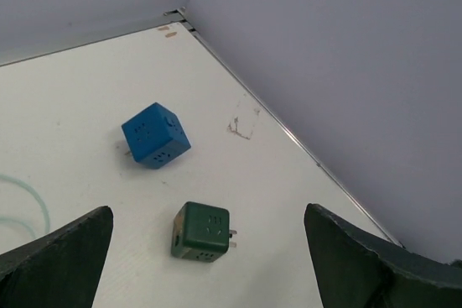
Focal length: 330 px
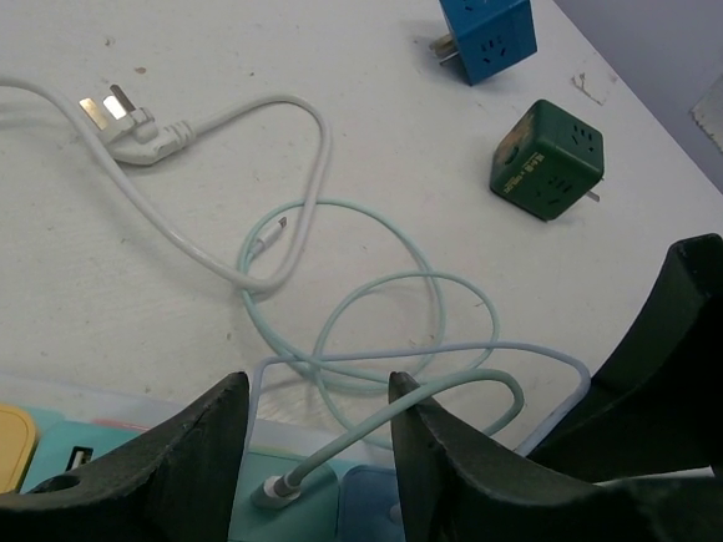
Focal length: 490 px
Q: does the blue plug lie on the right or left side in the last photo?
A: right
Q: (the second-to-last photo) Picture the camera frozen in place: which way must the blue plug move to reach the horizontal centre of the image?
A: right
